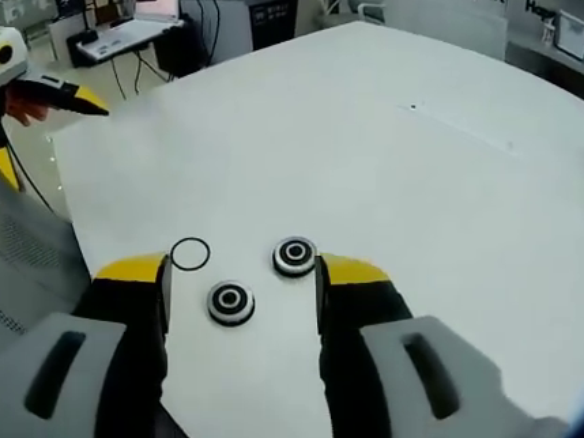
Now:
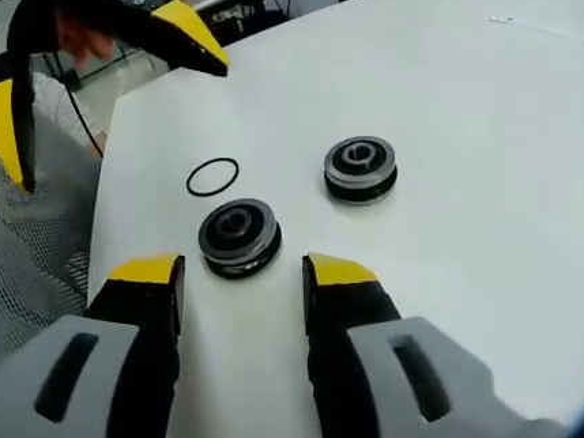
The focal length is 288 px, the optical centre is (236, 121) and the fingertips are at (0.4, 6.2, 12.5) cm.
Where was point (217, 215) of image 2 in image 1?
[217, 292]
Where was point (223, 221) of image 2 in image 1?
[223, 295]
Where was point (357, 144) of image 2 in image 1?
[294, 244]
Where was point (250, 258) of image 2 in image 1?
[240, 316]
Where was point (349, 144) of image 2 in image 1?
[288, 243]
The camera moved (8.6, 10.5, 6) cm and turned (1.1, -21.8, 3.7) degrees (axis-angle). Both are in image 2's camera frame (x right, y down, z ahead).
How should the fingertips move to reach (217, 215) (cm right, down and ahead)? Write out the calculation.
In image 1: (217, 292)
Lens distortion: large, but it mostly cancels out here
Corrected for the turn = (217, 292) rotated by (-1.1, 21.8, -3.7) degrees = (343, 307)
Parallax in x = 343 - 217 = 126 px
Pixels from centre = 343 - 236 = 107 px
Depth = (focal length * move right - pixels from centre * move ahead) / parallax = (288 * 8.6 - 107 * 6) / 126 = (2476.8 - 642) / 126 = 1834.8 / 126 = 14.6 cm
Right of the camera ~ -1.0 cm
Down from the camera ~ 5.0 cm
Offset = (right, down, depth) - fingertips = (-1.0, 5.0, 14.6) - (0.4, 6.2, 12.5) = (-1.4, -1.2, 2.1) cm
Between the fingers? no
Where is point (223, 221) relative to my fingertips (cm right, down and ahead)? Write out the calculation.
In image 1: (223, 295)
Lens distortion: large, but it mostly cancels out here
Corrected for the turn = (223, 295) rotated by (-1.1, 21.8, -3.7) degrees = (350, 311)
Parallax in x = 350 - 223 = 127 px
Pixels from centre = 350 - 236 = 114 px
Depth = (focal length * move right - pixels from centre * move ahead) / parallax = (288 * 8.6 - 114 * 6) / 127 = (2476.8 - 684) / 127 = 1792.8 / 127 = 14.1 cm
Right of the camera ~ -0.6 cm
Down from the camera ~ 5.1 cm
Offset = (right, down, depth) - fingertips = (-0.6, 5.1, 14.1) - (0.4, 6.2, 12.5) = (-1.0, -1.1, 1.6) cm
Between the fingers? no
